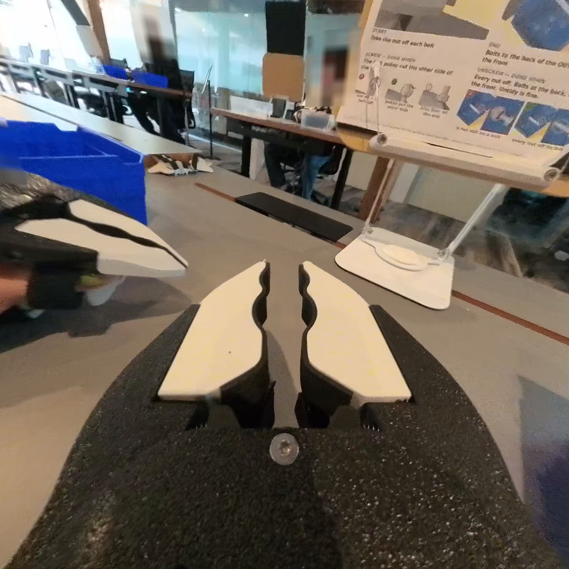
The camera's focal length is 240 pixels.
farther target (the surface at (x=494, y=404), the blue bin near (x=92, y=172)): blue bin near (x=92, y=172)
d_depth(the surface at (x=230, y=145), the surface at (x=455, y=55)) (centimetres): 454.8
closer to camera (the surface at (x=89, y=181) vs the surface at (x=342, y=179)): surface at (x=89, y=181)
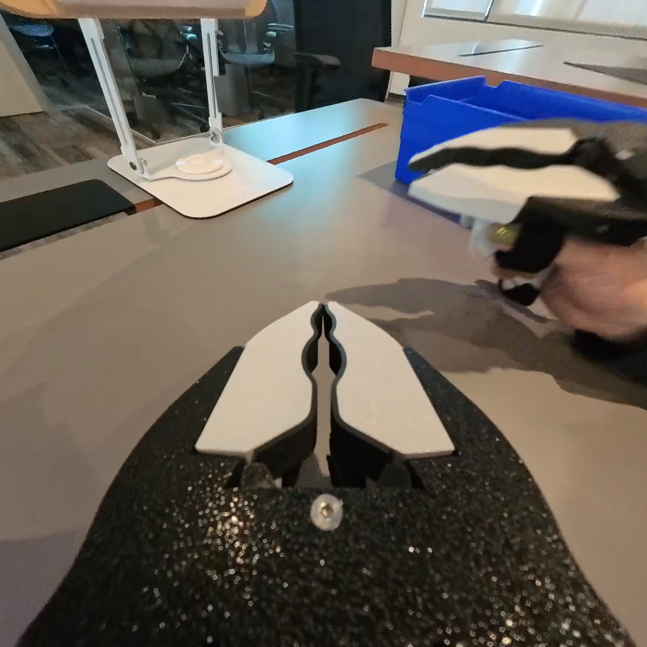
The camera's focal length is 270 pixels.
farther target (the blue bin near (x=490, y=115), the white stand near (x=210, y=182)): white stand
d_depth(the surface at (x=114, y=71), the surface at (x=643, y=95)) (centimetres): 177.4
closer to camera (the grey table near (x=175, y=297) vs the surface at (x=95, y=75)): grey table near (x=175, y=297)
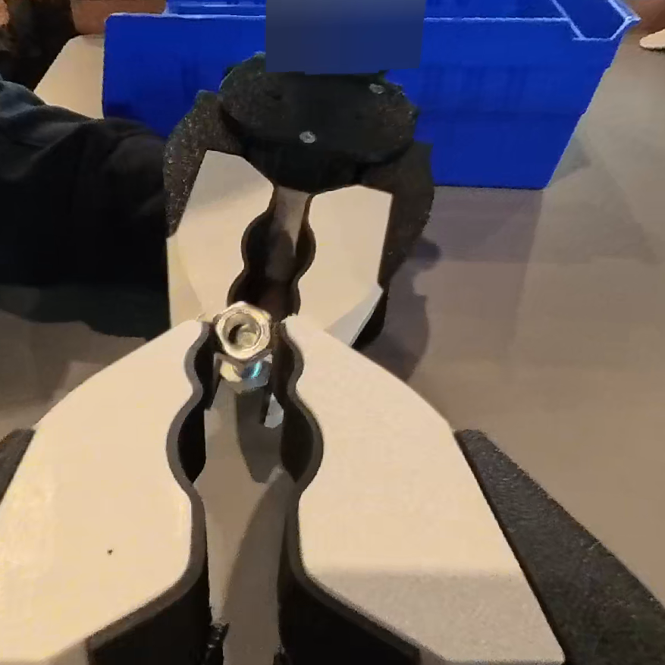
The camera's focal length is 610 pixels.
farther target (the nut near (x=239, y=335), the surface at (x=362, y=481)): nut near (x=239, y=335)
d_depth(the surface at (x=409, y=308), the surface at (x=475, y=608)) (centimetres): 26.5
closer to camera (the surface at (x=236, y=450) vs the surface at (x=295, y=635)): surface at (x=295, y=635)
